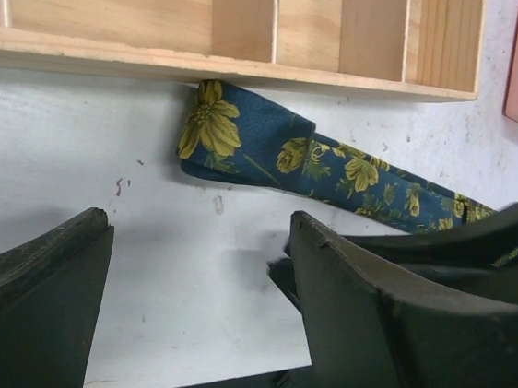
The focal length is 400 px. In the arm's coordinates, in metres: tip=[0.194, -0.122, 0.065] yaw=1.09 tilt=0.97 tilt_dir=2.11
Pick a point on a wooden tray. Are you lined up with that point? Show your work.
Wooden tray: at (339, 19)
Where the gripper would land, going straight down: (128, 195)
Offset right in the image ≈ 0.153 m
Offset up in the image ≈ 0.107 m
Image right, in the arm's axes = (cos(yaw), sin(yaw)) = (cos(1.09), sin(1.09)) = (0.462, 0.887)
Image up, in the arm's axes = (-sin(yaw), cos(yaw)) = (-0.887, 0.462)
Move = offset right * image right + offset up * image up = 0.153 * (0.462, 0.887) + 0.107 * (-0.887, 0.462) = (-0.024, 0.185) m
New position = tip + move = (0.194, -0.122) + (-0.024, 0.185) = (0.170, 0.063) m
Length of the move = sqrt((-0.024)^2 + 0.185^2) = 0.187 m
Lined up (within 0.02 m)? 0.187 >= 0.02, so no
